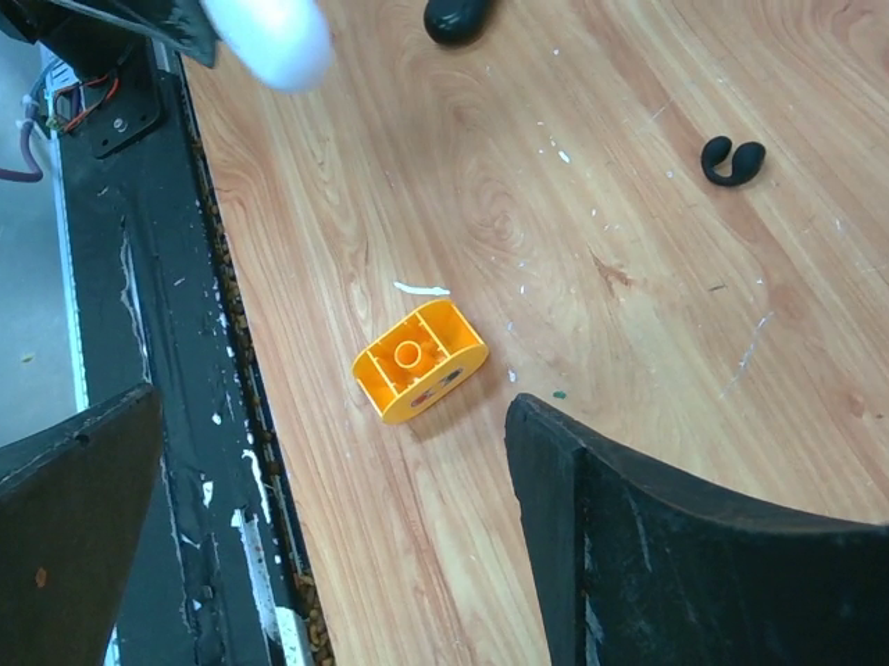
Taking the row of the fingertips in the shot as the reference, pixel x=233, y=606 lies below it.
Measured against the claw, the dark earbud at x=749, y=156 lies right.
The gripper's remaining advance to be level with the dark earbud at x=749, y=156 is 6.2in.
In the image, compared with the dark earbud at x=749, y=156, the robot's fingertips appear lower.
